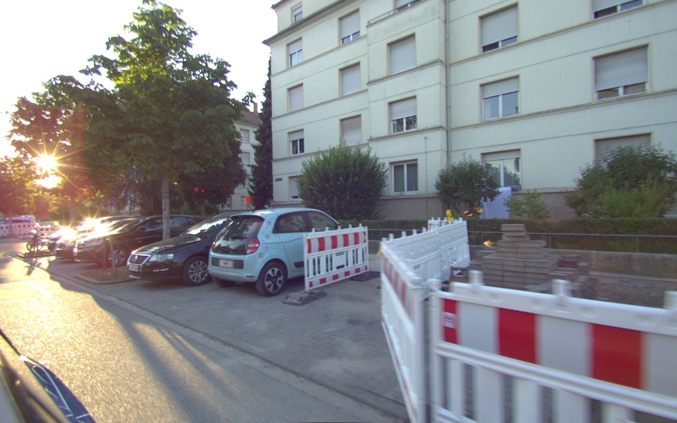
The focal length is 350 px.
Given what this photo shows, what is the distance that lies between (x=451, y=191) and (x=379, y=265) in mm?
6897

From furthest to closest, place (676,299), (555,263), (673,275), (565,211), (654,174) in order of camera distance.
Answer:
(565,211), (654,174), (673,275), (676,299), (555,263)

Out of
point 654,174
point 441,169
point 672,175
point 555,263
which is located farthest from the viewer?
point 441,169

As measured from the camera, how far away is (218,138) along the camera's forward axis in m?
11.2

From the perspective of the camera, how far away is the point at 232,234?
6.56m

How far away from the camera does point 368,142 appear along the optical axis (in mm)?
18867

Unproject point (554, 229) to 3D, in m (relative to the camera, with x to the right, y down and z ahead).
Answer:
(5.09, 0.42, 8.08)

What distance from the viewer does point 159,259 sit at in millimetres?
7092

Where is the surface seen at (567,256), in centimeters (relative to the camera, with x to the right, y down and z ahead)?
(341, 66, 512)

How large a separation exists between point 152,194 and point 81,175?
76.6ft

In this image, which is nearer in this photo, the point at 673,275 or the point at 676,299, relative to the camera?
the point at 676,299

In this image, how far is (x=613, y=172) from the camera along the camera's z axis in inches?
411

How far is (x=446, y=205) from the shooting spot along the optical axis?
596 inches

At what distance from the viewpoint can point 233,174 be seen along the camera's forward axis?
23264 mm

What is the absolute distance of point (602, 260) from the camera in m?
7.34

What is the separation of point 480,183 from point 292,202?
1374 cm

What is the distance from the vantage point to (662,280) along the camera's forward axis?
6576 millimetres

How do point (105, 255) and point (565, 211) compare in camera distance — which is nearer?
point (105, 255)

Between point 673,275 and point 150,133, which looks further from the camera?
point 150,133

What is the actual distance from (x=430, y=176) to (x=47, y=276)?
578 inches

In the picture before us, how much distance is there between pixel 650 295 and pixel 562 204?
8248 mm

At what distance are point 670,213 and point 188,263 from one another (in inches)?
404

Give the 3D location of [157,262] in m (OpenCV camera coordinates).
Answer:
(-3.54, 1.02, 7.08)
